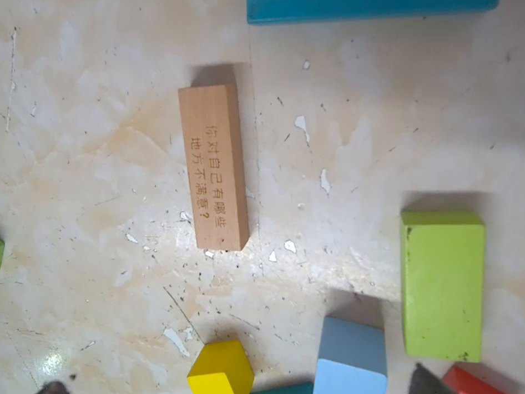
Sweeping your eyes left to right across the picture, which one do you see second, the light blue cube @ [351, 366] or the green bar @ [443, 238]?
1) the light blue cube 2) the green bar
2) the green bar
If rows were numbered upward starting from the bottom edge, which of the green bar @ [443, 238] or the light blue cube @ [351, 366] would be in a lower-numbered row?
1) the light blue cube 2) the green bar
1) the light blue cube
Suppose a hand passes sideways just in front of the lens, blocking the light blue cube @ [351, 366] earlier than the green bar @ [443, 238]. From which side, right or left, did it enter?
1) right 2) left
2) left
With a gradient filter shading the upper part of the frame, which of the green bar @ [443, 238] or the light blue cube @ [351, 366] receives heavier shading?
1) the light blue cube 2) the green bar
2) the green bar
